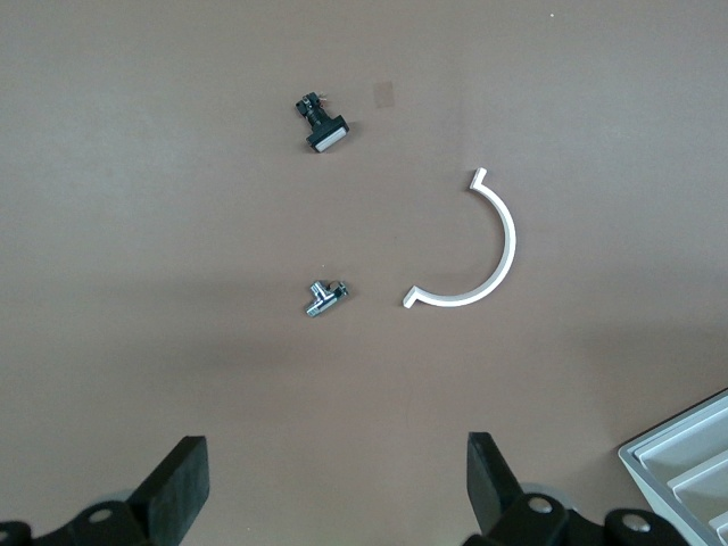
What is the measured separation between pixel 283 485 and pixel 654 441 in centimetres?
51.0

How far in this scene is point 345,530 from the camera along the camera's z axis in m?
0.639

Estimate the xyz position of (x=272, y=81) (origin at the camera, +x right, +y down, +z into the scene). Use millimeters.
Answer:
(-115, -238, 532)

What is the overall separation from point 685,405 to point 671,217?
0.840ft

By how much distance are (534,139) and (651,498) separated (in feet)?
1.593

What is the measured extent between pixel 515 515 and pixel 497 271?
477 mm

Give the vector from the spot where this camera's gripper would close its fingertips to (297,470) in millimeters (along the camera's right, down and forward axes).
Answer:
(-89, 212, 460)

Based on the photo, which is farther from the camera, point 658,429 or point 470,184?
point 658,429

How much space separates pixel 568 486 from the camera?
61.6cm

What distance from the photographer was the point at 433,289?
572 mm

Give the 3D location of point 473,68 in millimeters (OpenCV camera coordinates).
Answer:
(127, -249, 523)

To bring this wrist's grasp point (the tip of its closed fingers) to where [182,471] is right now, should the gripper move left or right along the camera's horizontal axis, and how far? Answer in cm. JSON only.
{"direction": "left", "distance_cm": 4.5}

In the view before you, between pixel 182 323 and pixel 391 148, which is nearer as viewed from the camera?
pixel 391 148

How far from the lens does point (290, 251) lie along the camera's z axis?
569 mm

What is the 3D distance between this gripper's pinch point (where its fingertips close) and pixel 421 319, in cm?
42.3

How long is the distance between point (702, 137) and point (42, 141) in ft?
2.679

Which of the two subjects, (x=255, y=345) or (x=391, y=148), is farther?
(x=255, y=345)

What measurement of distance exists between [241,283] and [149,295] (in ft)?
0.416

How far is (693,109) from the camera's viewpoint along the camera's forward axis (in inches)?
20.60

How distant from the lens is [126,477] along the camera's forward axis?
0.633 m

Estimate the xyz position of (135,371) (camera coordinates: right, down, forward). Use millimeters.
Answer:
(-320, 129, 605)

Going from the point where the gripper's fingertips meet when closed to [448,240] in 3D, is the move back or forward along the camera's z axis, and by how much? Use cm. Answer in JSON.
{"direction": "forward", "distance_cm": 39.6}

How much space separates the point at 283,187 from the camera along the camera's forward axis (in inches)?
21.83

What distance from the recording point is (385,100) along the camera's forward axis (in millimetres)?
532

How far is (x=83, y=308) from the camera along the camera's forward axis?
0.591 m
